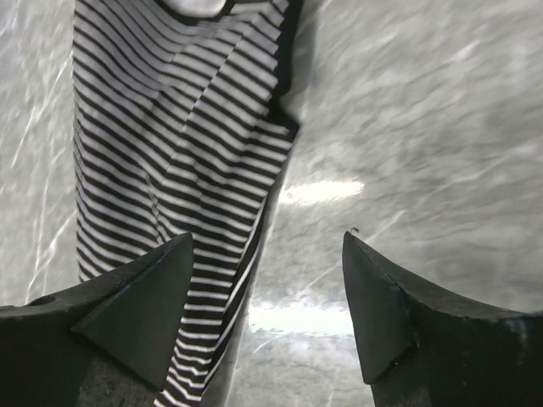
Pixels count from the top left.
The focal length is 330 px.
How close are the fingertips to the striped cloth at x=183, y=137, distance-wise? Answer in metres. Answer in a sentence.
The striped cloth lies roughly 0.117 m from the fingertips.

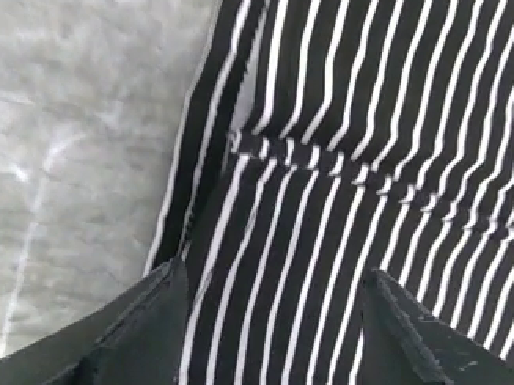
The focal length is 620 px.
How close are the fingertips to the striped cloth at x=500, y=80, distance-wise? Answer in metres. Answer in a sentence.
The striped cloth lies roughly 0.127 m from the fingertips.

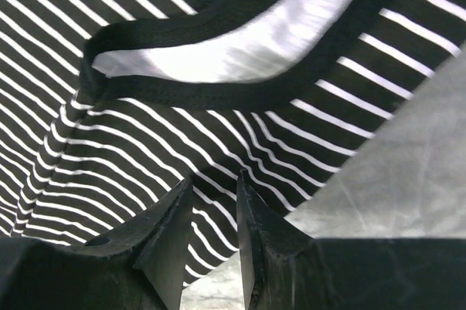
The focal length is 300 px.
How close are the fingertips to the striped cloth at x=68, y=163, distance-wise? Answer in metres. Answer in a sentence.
The striped cloth lies roughly 0.084 m from the fingertips.

